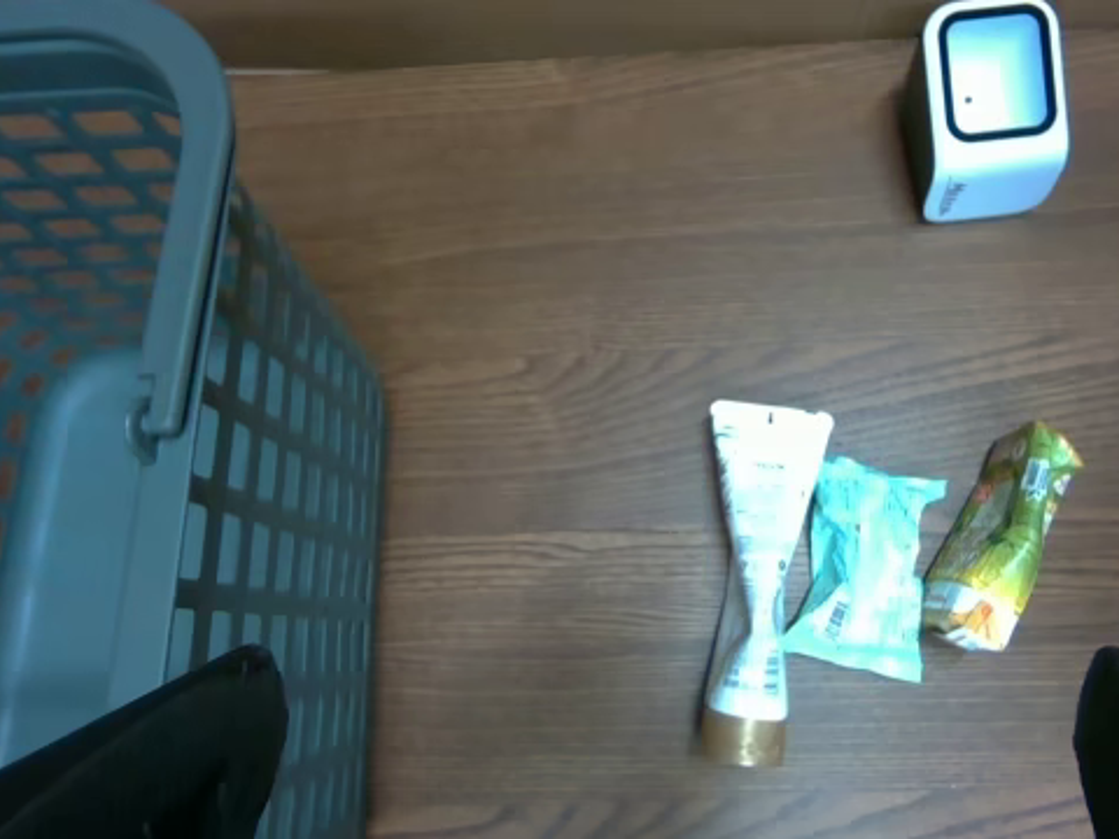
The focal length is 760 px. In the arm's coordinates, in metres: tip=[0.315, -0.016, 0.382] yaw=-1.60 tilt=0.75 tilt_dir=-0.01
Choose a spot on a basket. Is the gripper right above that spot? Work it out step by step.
Basket: pixel (155, 406)
Where the gripper would land: (674, 662)
Gap right in the picture ≈ -0.156 m
Gap up in the picture ≈ 0.073 m
Picture right, in the arm's axes = (cos(yaw), sin(yaw)) = (cos(-1.60), sin(-1.60)) = (-0.029, -1.000)
Picture up, in the arm's axes = (-sin(yaw), cos(yaw)) = (1.000, -0.029)
Move = gap right × picture right + gap up × picture up = -0.156 × (-0.029, -1.000) + 0.073 × (1.000, -0.029) = (0.078, 0.154) m
Goal = tip + move = (0.315, -0.016) + (0.078, 0.154) = (0.393, 0.138) m
Length of the move = √(0.078² + 0.154²) = 0.173 m
Lined up (within 0.02 m)? 0.173 ≥ 0.02, so no
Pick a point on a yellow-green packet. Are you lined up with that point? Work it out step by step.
Yellow-green packet: pixel (982, 572)
Where the gripper would land: (674, 662)
Gap right in the picture ≈ 0.173 m
Gap up in the picture ≈ 0.051 m
Picture right, in the arm's axes = (cos(yaw), sin(yaw)) = (cos(-1.60), sin(-1.60)) = (-0.029, -1.000)
Picture up, in the arm's axes = (-sin(yaw), cos(yaw)) = (1.000, -0.029)
Move = gap right × picture right + gap up × picture up = 0.173 × (-0.029, -1.000) + 0.051 × (1.000, -0.029) = (0.046, -0.174) m
Goal = tip + move = (0.315, -0.016) + (0.046, -0.174) = (0.361, -0.190) m
Length of the move = √(0.046² + (-0.174)²) = 0.180 m
Lined up (within 0.02 m)? 0.180 ≥ 0.02, so no
